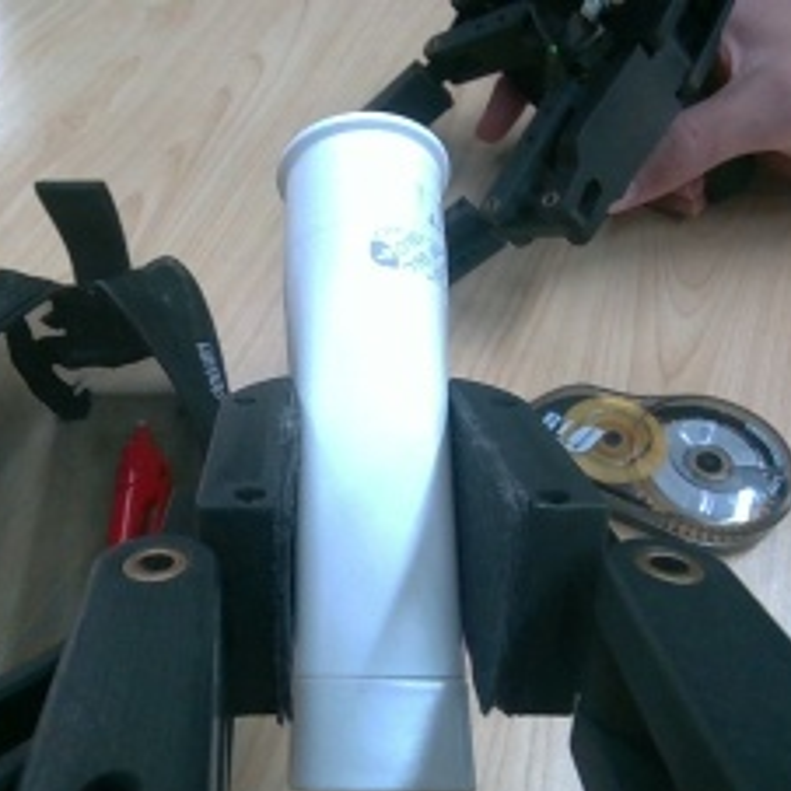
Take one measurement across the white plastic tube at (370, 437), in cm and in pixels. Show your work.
Actual size ≈ 8.8 cm
Edges: (359, 113), (383, 788)
Size in pixels = √((383 − 359)² + (788 − 113)²) = 675 px
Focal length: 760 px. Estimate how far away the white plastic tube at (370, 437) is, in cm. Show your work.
Depth = focal length × actual size / size in pixels = 760 × 8.8 / 675 = 9.9 cm
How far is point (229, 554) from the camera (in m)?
0.08
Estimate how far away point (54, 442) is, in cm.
25.6
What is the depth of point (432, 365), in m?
0.10
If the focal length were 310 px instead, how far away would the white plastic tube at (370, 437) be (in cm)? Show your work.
Depth = focal length × actual size / size in pixels = 310 × 8.8 / 675 = 4.0 cm
